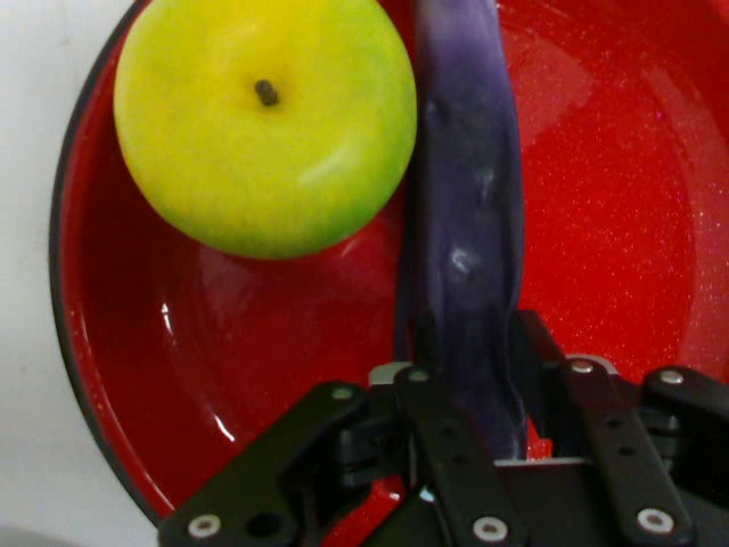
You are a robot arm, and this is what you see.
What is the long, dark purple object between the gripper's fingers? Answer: It looks like an eggplant, possibly a plastic one.
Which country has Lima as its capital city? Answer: Peru
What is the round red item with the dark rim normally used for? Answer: Holding or serving food
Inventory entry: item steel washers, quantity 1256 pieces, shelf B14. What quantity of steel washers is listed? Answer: 1256 pieces
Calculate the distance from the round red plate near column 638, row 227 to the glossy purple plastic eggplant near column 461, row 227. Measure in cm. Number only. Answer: 8.9
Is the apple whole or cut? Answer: Whole
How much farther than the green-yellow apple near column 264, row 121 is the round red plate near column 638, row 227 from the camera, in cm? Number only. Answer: 7.3
